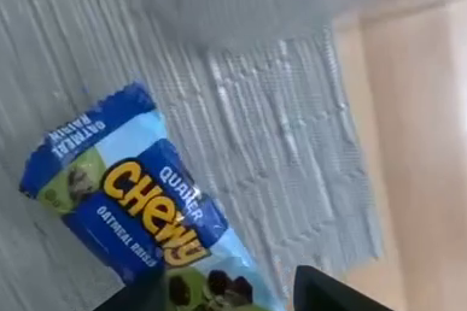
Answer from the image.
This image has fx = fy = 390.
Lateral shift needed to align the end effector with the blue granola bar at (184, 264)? Left by 1.2 centimeters.
